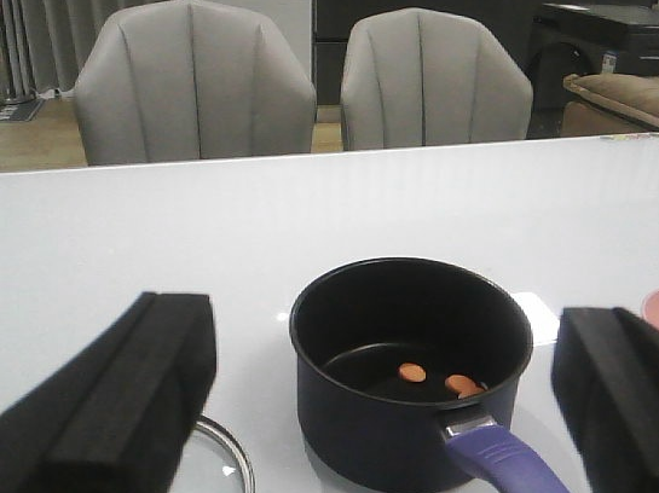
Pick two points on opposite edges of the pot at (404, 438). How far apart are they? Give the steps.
Physical size ≈ 16.8 cm
Opposite edges: (422, 260), (443, 490)
Size in the image = sqrt((443 - 422)^2 + (490 - 260)^2) = 231 px
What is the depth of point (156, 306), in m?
0.099
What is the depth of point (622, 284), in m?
0.643
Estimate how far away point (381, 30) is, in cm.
135.4
